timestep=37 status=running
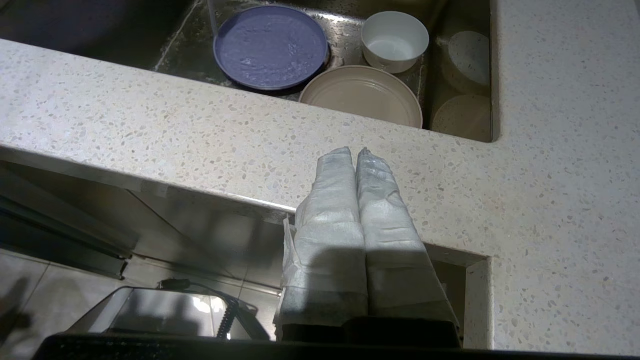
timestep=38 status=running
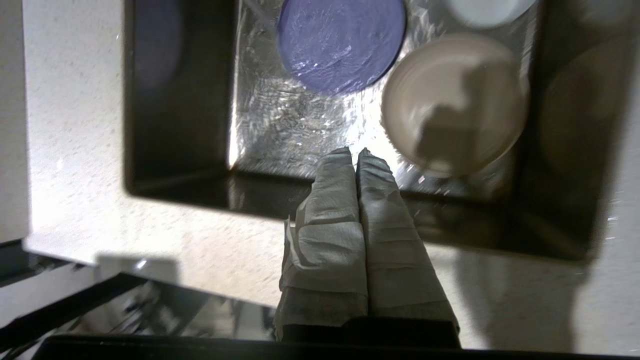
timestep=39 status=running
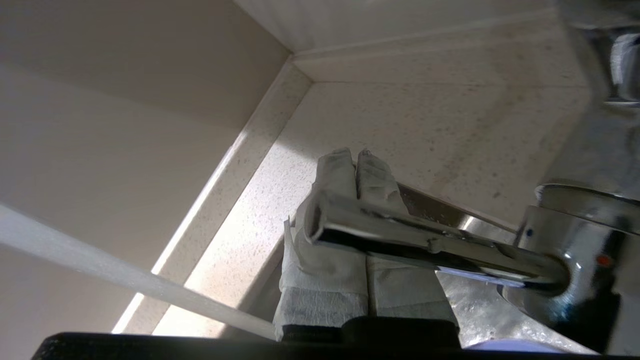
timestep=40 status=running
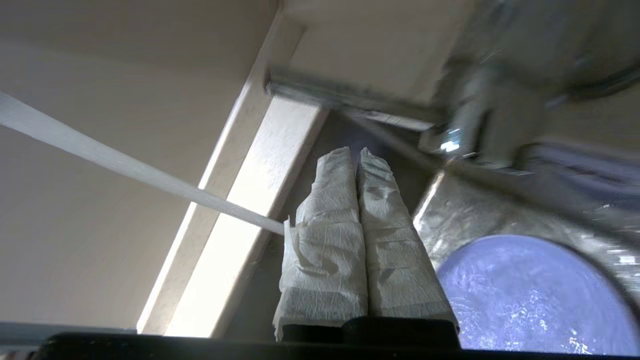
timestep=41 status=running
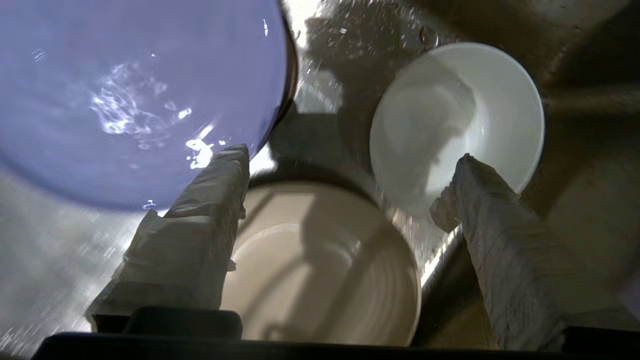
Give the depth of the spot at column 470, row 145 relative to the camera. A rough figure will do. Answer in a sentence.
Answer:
Relative to the camera, the spot at column 470, row 145 sits at a depth of 10 inches.
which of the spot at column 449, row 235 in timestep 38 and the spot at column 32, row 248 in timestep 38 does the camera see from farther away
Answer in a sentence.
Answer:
Of the spot at column 449, row 235 in timestep 38 and the spot at column 32, row 248 in timestep 38, the one farther from the camera is the spot at column 32, row 248 in timestep 38.
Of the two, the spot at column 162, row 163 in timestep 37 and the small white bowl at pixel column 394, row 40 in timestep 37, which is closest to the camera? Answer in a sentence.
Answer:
Out of the spot at column 162, row 163 in timestep 37 and the small white bowl at pixel column 394, row 40 in timestep 37, closest to the camera is the spot at column 162, row 163 in timestep 37.
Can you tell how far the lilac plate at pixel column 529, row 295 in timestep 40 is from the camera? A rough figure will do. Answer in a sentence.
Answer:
The lilac plate at pixel column 529, row 295 in timestep 40 sits 12 inches from the camera.
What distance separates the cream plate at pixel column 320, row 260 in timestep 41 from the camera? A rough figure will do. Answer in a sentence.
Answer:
From where the picture was taken, the cream plate at pixel column 320, row 260 in timestep 41 is about 10 inches away.
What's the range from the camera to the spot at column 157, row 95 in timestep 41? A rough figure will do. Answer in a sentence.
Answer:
The photo places the spot at column 157, row 95 in timestep 41 at a depth of 8 inches.
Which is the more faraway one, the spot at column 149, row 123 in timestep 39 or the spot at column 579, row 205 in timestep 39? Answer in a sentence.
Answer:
From the camera's viewpoint, the farther of the spot at column 149, row 123 in timestep 39 and the spot at column 579, row 205 in timestep 39 is the spot at column 149, row 123 in timestep 39.
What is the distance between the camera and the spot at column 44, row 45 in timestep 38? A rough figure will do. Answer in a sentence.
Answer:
The distance from the camera to the spot at column 44, row 45 in timestep 38 is 16 inches.
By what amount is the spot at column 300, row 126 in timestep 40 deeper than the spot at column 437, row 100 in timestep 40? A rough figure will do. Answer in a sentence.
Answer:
The distance from the camera to the spot at column 300, row 126 in timestep 40 exceeds that to the spot at column 437, row 100 in timestep 40 by 11 inches.
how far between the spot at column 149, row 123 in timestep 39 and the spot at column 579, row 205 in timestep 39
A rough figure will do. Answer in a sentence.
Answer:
The distance of the spot at column 149, row 123 in timestep 39 from the spot at column 579, row 205 in timestep 39 is about 17 inches.
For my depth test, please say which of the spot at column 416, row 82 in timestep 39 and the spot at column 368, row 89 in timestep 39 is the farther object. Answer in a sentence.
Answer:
For the spot at column 416, row 82 in timestep 39 versus the spot at column 368, row 89 in timestep 39, the deeper object is the spot at column 368, row 89 in timestep 39.
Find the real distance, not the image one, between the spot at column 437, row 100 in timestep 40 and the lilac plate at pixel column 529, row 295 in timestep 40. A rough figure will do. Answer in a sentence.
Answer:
Taking depth into account, the spot at column 437, row 100 in timestep 40 and the lilac plate at pixel column 529, row 295 in timestep 40 are 11 inches apart.
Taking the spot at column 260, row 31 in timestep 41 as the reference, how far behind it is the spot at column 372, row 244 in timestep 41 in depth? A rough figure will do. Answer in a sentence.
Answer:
The range offset of the spot at column 372, row 244 in timestep 41 beyond the spot at column 260, row 31 in timestep 41 is 2 inches.
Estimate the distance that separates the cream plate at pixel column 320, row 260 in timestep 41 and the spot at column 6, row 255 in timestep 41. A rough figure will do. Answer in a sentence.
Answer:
Between the cream plate at pixel column 320, row 260 in timestep 41 and the spot at column 6, row 255 in timestep 41, the distance is 9 inches.
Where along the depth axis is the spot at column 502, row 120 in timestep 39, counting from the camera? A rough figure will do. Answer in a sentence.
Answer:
Along the camera's viewing axis, the spot at column 502, row 120 in timestep 39 is 8 inches out.
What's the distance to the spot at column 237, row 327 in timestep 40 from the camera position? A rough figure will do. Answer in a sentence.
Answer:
Looking through the camera, the spot at column 237, row 327 in timestep 40 is about 16 inches away.
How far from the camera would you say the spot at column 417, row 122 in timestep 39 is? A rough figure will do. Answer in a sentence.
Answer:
From the lens, the spot at column 417, row 122 in timestep 39 is about 11 inches away.
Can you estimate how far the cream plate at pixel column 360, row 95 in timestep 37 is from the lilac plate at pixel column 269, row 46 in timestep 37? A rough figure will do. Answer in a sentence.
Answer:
From the lilac plate at pixel column 269, row 46 in timestep 37 to the cream plate at pixel column 360, row 95 in timestep 37 it is 7 inches.
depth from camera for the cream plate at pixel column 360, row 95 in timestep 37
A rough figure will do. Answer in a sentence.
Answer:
The cream plate at pixel column 360, row 95 in timestep 37 is at a depth of 21 inches.
